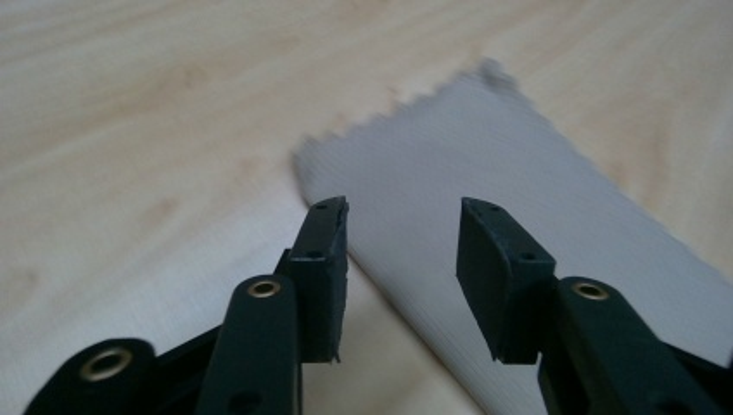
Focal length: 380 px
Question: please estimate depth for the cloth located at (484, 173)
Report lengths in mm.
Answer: 173 mm

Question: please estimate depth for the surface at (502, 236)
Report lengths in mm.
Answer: 81 mm

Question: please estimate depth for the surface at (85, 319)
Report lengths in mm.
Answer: 124 mm

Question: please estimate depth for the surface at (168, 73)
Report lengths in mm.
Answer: 180 mm

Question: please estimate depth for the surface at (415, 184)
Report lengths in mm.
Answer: 166 mm

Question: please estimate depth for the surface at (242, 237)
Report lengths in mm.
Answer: 144 mm

